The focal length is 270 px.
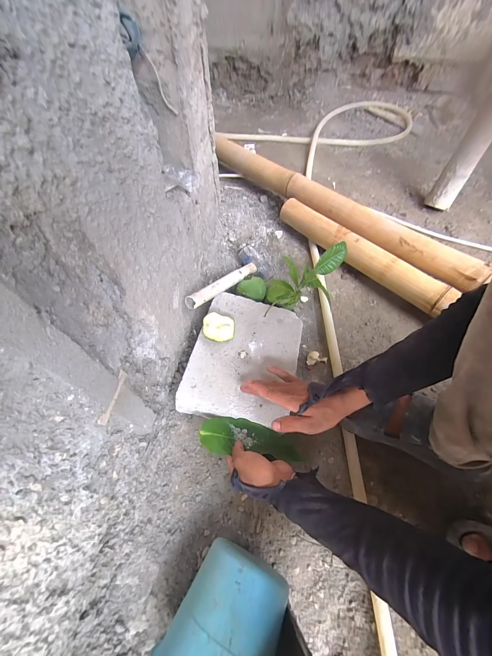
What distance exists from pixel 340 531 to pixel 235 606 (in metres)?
0.155

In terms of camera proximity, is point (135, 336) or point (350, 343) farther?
point (350, 343)

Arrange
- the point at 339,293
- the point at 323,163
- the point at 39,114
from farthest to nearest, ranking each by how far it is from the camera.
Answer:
the point at 323,163, the point at 339,293, the point at 39,114

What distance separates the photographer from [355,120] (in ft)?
4.008

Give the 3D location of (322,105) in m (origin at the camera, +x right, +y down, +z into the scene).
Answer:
(0.372, -1.075, 1.284)

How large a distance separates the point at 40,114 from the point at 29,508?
323mm

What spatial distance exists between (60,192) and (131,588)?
20.16 inches

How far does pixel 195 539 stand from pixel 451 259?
0.760 m

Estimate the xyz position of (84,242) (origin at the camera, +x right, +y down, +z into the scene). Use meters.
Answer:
(-0.152, -0.080, 0.250)

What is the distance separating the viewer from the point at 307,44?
118.7 centimetres

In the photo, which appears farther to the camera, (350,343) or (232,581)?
(350,343)

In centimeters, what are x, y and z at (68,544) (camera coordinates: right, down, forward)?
(-20.2, 24.6, 30.1)

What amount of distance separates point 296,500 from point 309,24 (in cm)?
173.5

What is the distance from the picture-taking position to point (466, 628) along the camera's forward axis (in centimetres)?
19.7

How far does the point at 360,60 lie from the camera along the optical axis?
1212 millimetres

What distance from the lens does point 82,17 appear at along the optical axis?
216 millimetres

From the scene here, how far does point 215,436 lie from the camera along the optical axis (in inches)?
17.18

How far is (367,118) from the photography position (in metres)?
1.225

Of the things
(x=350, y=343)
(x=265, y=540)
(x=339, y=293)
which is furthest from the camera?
(x=339, y=293)

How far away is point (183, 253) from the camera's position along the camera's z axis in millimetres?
481

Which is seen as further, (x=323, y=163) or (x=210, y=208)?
(x=323, y=163)

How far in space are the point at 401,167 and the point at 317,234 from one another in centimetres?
61.4

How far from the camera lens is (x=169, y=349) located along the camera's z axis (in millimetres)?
484
